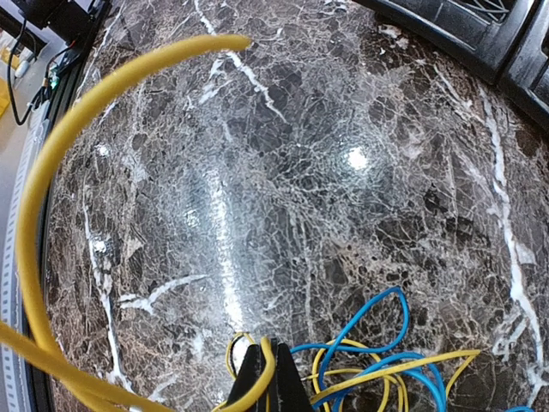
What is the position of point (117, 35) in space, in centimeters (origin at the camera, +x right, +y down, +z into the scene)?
(-20.1, -23.1, 31.6)

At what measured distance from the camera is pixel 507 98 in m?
0.118

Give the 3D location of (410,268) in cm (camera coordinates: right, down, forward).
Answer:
(6.3, 2.7, 11.7)

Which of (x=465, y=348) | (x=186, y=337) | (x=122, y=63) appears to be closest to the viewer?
(x=465, y=348)

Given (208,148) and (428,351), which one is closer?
(428,351)

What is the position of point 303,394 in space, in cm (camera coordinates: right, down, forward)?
(0.9, 4.7, 6.3)

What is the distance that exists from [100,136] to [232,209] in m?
0.170

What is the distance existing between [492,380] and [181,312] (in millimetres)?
160

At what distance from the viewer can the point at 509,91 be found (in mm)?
95

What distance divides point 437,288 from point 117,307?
0.184 meters

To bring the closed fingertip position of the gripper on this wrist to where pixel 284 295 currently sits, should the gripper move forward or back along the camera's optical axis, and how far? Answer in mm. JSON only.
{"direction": "forward", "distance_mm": 40}

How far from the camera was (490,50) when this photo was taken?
0.093 metres

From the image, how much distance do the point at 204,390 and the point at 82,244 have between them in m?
0.149

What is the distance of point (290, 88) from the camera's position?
0.564 feet

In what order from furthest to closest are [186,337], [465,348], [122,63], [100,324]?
1. [122,63]
2. [100,324]
3. [186,337]
4. [465,348]

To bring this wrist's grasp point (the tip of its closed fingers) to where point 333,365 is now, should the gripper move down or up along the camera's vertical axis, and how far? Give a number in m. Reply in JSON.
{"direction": "down", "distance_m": 0.018}

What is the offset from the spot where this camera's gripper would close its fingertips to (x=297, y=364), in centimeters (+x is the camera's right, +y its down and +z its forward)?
(1.4, 2.0, 2.7)

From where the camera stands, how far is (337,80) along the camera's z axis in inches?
6.36

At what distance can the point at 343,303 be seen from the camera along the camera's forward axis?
0.123 meters

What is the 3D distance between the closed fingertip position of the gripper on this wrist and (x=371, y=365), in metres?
0.050

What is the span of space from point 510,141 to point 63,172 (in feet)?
1.180

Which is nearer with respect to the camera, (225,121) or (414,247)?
(414,247)

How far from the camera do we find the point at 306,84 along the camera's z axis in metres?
0.169

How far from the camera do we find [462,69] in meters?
0.133

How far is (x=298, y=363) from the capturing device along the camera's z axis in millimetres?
121

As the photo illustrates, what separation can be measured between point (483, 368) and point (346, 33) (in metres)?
0.208
